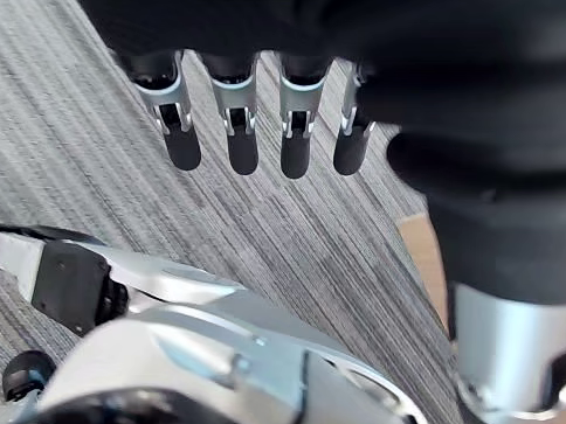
Input: For this image, determine the depth of the carpet @ (14, 96). (in centimetres) Reply in plain English.
Output: That's 54.1 centimeters.
Input: How far is the spot at pixel (16, 168) from me, looking through this camera, in centimetres? Reply in plain English.
Output: Depth: 52.3 centimeters.
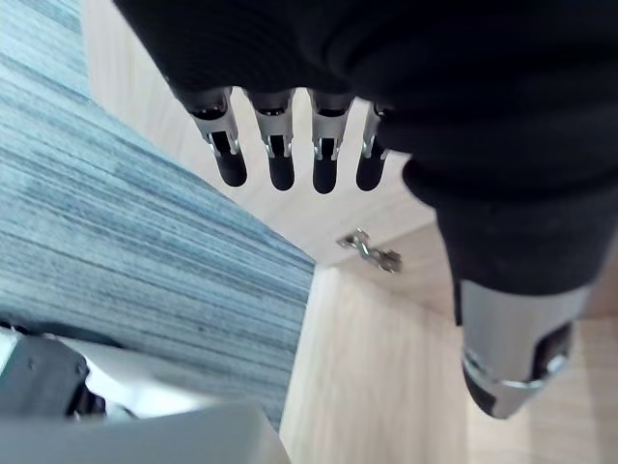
Input: For this image, determine the depth of the door hinge @ (369, 250). (in centimetres) Reply in plain English.
Output: That's 43.2 centimeters.
Input: How far is the spot at pixel (227, 275) from me, looking through this camera, in centimetres? Reply in plain English.
Output: Depth: 48.4 centimeters.
